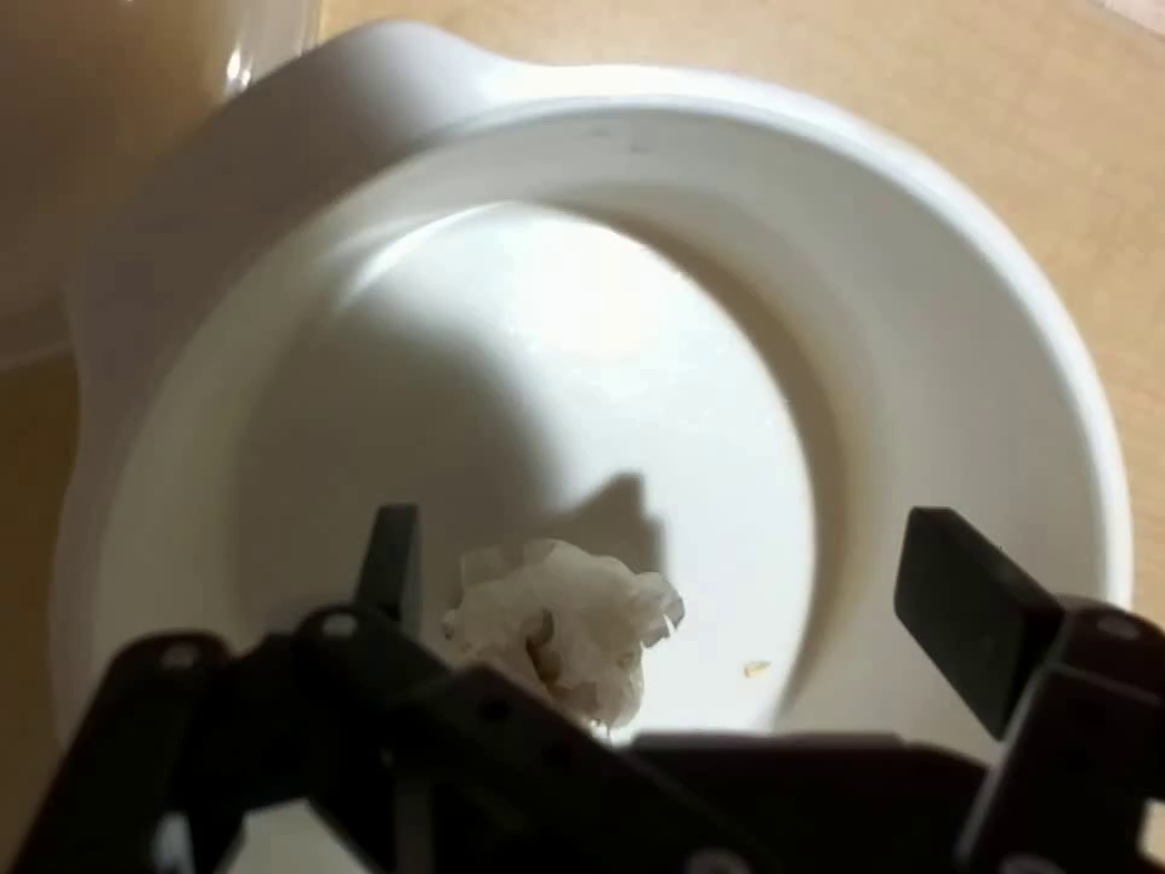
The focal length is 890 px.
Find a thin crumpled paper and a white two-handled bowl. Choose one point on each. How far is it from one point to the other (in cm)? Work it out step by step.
Thin crumpled paper: pixel (600, 618), depth ≈ 21.6 cm
White two-handled bowl: pixel (920, 305), depth ≈ 19.8 cm
Offset in the image plane ≈ 10.0 cm
Depth offset = 21.6 - 19.8 = 1.8 cm
Distance = √(offset in the image plane² + depth offset²) = √(10.0² + 1.8²) = 10.2 cm
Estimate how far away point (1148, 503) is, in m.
0.28
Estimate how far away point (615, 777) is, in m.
0.08
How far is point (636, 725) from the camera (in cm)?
26.4
